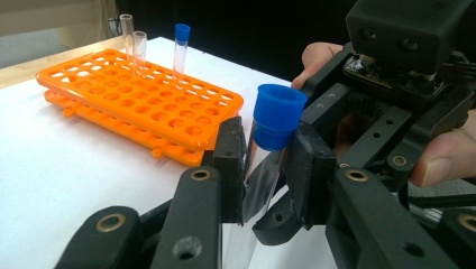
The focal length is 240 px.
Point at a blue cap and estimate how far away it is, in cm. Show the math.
Pixel: (278, 122)
Opposite edges: (272, 149), (284, 86)
Apparent size = sqrt((284 - 272)^2 + (149 - 86)^2) = 64 px
Physical size: about 2.3 cm
Distance from the camera = focal length * physical size / apparent size = 240 * 2.3 / 64 = 8.6 cm
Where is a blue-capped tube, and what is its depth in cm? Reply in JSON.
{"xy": [280, 101], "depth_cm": 8.0}
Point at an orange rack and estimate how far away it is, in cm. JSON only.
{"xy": [167, 113], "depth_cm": 28.1}
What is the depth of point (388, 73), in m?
0.123
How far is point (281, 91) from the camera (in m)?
0.089
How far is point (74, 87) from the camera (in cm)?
29.2
